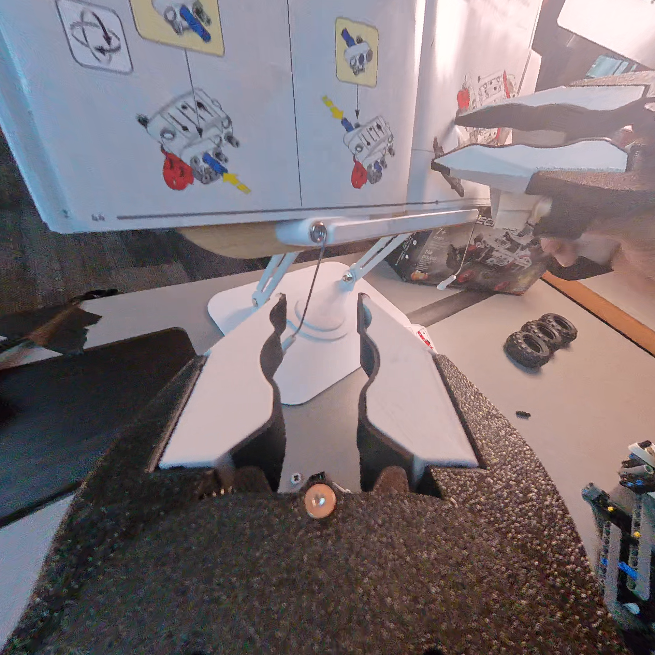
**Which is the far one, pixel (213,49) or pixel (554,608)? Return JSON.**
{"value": "pixel (213,49)"}

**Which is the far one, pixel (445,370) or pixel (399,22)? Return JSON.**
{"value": "pixel (399,22)"}

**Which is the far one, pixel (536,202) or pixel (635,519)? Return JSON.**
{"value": "pixel (635,519)"}

